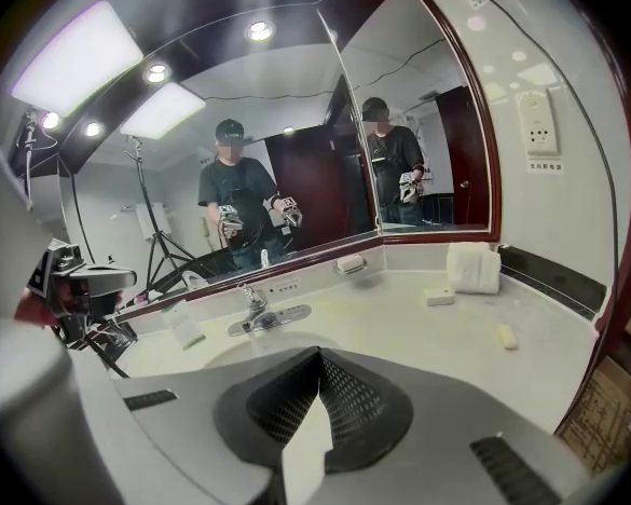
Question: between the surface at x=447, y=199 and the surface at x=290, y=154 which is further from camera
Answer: the surface at x=447, y=199

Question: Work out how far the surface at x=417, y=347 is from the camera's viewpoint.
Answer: 0.25 m

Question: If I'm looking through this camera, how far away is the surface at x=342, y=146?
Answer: 1.59 m

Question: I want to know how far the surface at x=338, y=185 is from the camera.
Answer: 1.67 m

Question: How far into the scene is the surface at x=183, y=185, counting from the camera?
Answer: 1.57 m

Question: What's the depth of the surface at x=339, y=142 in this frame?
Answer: 1.58 m

